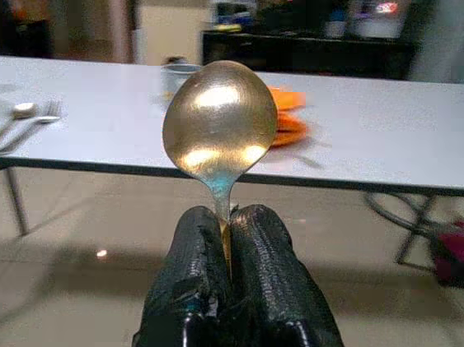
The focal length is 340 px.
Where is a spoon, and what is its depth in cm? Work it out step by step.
Position in the image: (219, 124)
Edges: (163, 134), (250, 167)
Apparent size = sqrt((250 - 163)^2 + (167 - 134)^2) = 93 px
Physical size ≈ 3.4 cm
Distance from the camera = focal length * physical size / apparent size = 340 * 3.4 / 93 = 12.4 cm
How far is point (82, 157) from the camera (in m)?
0.45
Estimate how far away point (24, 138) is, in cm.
48.9
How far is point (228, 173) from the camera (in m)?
0.12
